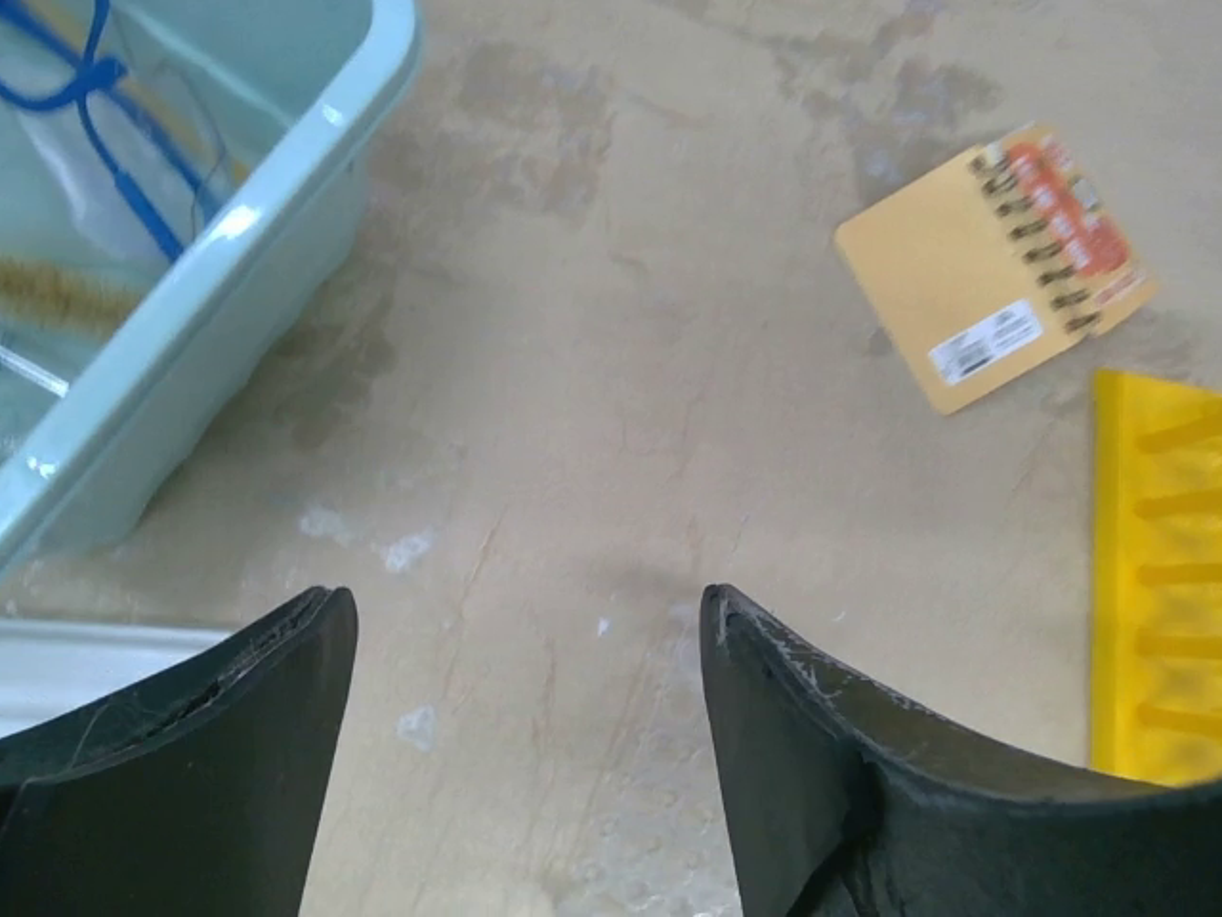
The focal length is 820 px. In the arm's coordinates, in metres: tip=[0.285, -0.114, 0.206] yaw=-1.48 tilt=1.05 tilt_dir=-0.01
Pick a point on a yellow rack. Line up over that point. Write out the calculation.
Yellow rack: at (1177, 734)
Spot straight below the gripper: (461, 625)
Error right in the picture: about 0.325 m
Error up in the picture: about -0.047 m
Picture right, in the arm's axes = (cos(yaw), sin(yaw)) = (cos(-1.48), sin(-1.48)) = (0.091, -0.996)
Picture up, in the arm's axes = (-sin(yaw), cos(yaw)) = (0.996, 0.091)
Move = error right * picture right + error up * picture up = 0.325 * (0.091, -0.996) + (-0.047) * (0.996, 0.091) = (-0.017, -0.328) m
New position = tip + move = (0.285, -0.114) + (-0.017, -0.328) = (0.268, -0.442) m
Distance to move = sqrt((-0.017)^2 + (-0.328)^2) = 0.328 m
Lined up before moving (within 0.02 m)? 0.328 >= 0.02, so no
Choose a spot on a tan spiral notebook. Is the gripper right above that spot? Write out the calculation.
Tan spiral notebook: at (991, 258)
Spot straight below the gripper: (461, 625)
Error right in the picture: about 0.240 m
Error up in the picture: about 0.170 m
Picture right, in the arm's axes = (cos(yaw), sin(yaw)) = (cos(-1.48), sin(-1.48)) = (0.091, -0.996)
Picture up, in the arm's axes = (-sin(yaw), cos(yaw)) = (0.996, 0.091)
Move = error right * picture right + error up * picture up = 0.240 * (0.091, -0.996) + 0.170 * (0.996, 0.091) = (0.191, -0.224) m
New position = tip + move = (0.285, -0.114) + (0.191, -0.224) = (0.476, -0.338) m
Distance to move = sqrt(0.191^2 + (-0.224)^2) = 0.294 m
Lined up (within 0.02 m)? 0.294 >= 0.02, so no
